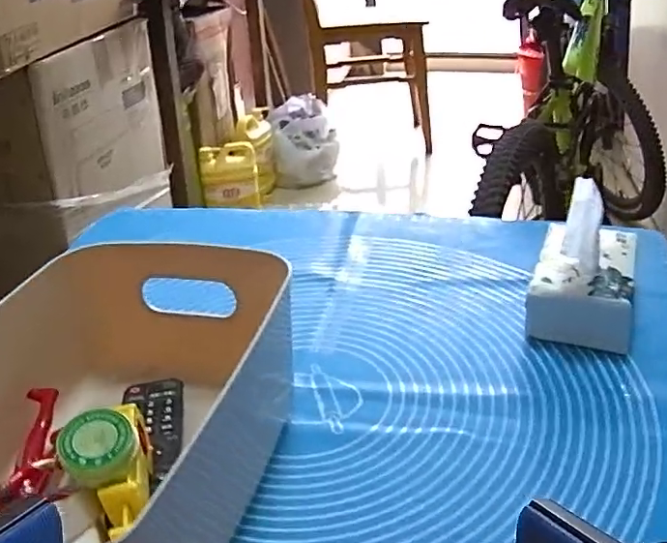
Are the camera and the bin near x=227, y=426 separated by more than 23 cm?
Yes
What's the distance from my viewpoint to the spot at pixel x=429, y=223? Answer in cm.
About 81.5 cm
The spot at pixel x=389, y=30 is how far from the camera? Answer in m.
About 2.141 m
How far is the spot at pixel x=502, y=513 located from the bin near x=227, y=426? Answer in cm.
About 18.8 cm
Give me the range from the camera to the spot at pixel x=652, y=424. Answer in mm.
About 496 mm
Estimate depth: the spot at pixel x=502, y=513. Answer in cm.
About 43.7 cm
